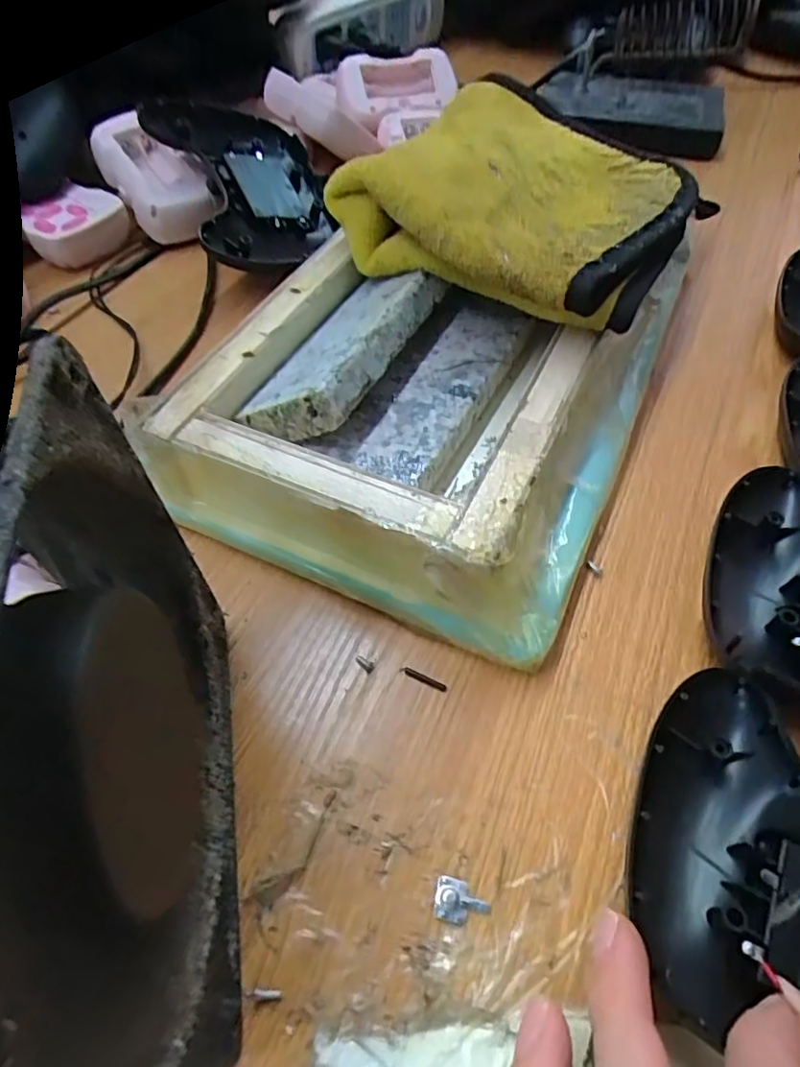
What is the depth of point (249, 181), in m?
0.34
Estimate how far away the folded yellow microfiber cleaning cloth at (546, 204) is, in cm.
27.1
